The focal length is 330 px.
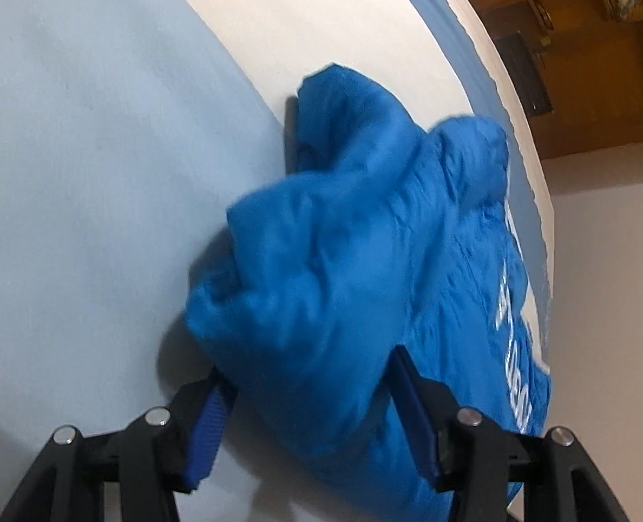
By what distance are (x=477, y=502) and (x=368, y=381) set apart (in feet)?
0.202

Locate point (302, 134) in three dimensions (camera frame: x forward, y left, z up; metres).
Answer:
(0.174, 0.010, 0.070)

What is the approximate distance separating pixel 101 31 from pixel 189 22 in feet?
0.171

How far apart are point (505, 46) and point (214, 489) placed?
185.1 centimetres

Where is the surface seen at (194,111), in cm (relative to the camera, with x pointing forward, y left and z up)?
(13.8, 6.0, 7.2)

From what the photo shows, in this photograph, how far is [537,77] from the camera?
1.211 meters

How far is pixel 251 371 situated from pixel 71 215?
0.292 ft

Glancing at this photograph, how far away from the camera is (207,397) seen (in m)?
0.092

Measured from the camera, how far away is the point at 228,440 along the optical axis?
0.132 metres

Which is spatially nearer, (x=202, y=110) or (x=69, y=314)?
(x=69, y=314)

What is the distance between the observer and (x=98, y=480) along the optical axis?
60 mm

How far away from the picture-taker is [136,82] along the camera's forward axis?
0.118 metres

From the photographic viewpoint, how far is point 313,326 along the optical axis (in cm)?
9.8

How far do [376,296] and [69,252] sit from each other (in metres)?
0.114

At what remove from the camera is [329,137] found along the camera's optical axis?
0.533ft

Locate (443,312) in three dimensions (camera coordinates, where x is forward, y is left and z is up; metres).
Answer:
(0.164, -0.064, -0.026)

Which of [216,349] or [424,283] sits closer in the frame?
[216,349]

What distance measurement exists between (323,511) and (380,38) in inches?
15.69

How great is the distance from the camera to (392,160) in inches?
5.49

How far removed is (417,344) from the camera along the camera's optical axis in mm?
147
